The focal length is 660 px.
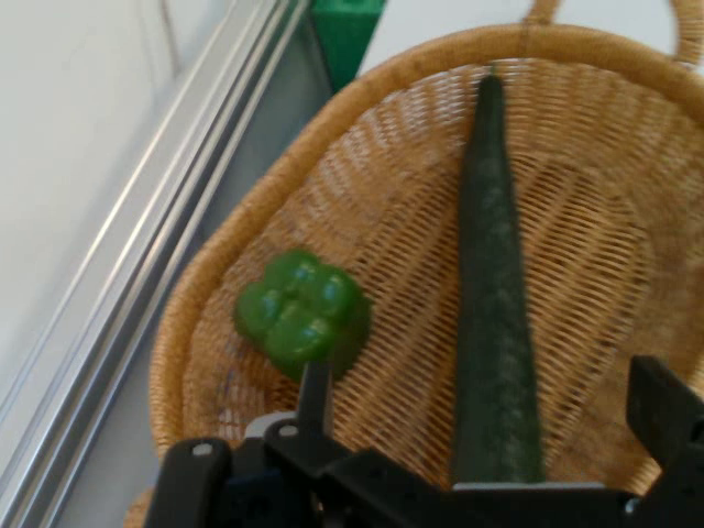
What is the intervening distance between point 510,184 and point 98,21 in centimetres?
38.8

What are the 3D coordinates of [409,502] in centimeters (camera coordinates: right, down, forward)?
(0.9, 3.7, 10.2)

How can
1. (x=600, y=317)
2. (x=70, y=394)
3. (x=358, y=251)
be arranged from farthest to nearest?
(x=70, y=394) > (x=358, y=251) > (x=600, y=317)

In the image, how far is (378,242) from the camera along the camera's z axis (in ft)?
1.462

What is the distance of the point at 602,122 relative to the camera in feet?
1.416

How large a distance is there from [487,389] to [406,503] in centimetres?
20.9

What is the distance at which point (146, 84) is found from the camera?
0.635 meters

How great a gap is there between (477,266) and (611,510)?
0.254 meters

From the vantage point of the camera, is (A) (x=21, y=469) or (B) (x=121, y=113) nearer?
(A) (x=21, y=469)

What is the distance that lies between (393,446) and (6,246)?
33.5 cm

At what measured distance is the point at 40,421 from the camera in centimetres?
48.4

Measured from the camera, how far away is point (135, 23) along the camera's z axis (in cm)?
60.8

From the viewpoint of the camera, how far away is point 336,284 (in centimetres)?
35.8

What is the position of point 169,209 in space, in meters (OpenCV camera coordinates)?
(-0.160, -0.047, 0.585)

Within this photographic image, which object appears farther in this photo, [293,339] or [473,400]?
[293,339]

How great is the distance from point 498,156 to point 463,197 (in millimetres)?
34

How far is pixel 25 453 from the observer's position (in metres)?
0.473

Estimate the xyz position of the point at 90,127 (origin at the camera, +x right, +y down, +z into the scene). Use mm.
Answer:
(-224, -117, 574)

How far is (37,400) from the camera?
49.3 cm

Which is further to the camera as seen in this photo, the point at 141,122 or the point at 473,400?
the point at 141,122

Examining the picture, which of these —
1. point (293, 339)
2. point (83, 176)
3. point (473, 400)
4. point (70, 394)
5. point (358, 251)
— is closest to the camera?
point (473, 400)

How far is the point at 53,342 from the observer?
0.519 metres

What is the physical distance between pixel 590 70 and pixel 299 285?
0.230m
